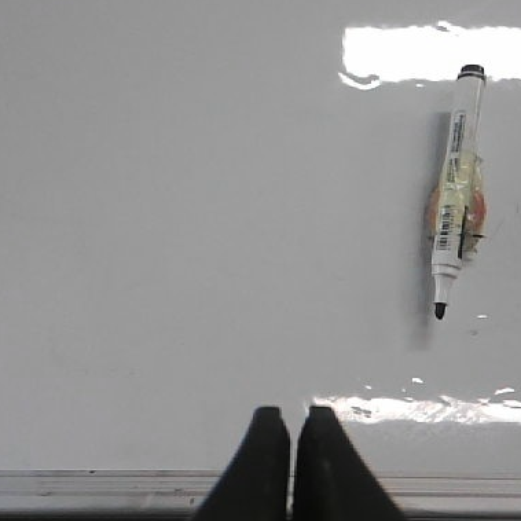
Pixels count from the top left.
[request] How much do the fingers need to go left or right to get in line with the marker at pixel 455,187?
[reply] Right: 8.4 cm
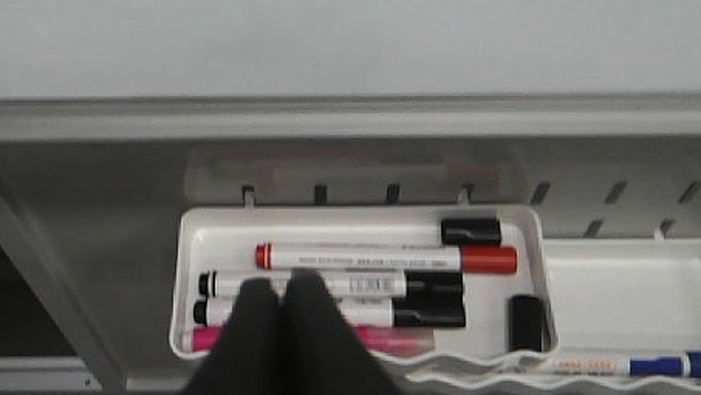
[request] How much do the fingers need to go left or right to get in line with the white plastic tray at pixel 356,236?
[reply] Right: 4.4 cm
